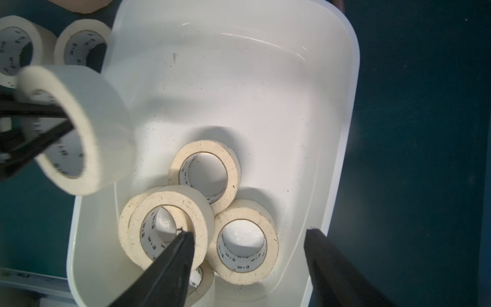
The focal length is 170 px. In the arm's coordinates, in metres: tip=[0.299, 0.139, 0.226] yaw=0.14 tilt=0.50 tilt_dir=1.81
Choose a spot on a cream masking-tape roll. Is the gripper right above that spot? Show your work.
Cream masking-tape roll: pixel (89, 159)
Spot straight below the gripper: (251, 183)
Error right in the picture ~ -0.136 m
Error up in the picture ~ 0.042 m
Picture right, in the arm's axes = (cos(yaw), sin(yaw)) = (cos(0.14), sin(0.14)) = (0.990, 0.140)
Picture up, in the arm's axes = (-sin(yaw), cos(yaw)) = (-0.140, 0.990)
Move = error right * picture right + error up * picture up = -0.136 * (0.990, 0.140) + 0.042 * (-0.140, 0.990) = (-0.141, 0.023) m
Goal = tip + move = (0.299, 0.139) + (-0.141, 0.023) = (0.158, 0.162) m
Distance to move = sqrt((-0.141)**2 + 0.023**2) = 0.143 m
Lined up (within 0.02 m)? 0.143 >= 0.02, so no
